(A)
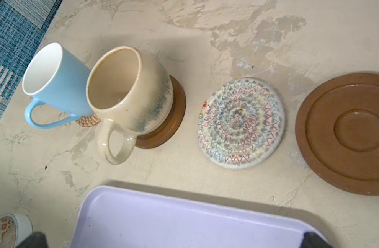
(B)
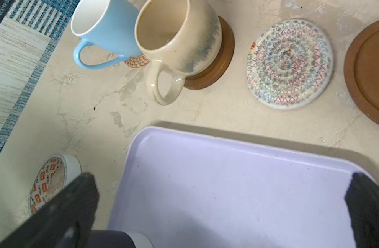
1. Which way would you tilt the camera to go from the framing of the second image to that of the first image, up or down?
Up
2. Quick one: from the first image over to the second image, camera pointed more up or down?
Down
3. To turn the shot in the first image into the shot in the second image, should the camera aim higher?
No
